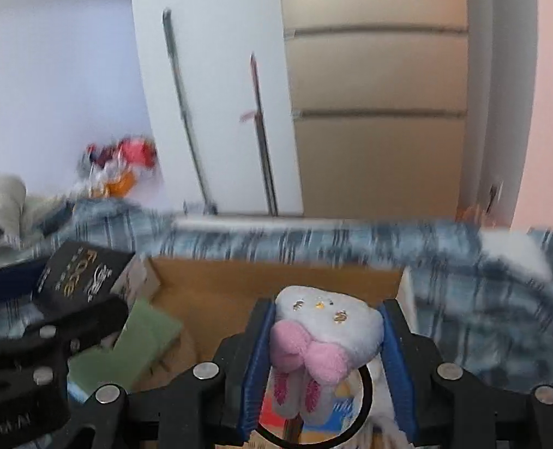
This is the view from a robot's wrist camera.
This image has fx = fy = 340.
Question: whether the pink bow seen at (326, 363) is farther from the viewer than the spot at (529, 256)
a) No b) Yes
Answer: a) No

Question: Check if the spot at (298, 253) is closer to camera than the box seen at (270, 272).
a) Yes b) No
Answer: b) No

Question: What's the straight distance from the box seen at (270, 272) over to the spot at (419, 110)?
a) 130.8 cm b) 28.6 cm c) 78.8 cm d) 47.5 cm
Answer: c) 78.8 cm

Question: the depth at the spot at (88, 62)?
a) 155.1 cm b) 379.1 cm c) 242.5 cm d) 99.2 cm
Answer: c) 242.5 cm

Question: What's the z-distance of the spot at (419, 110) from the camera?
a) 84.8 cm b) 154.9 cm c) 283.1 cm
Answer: a) 84.8 cm

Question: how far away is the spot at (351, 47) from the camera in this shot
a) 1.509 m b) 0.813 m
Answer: b) 0.813 m

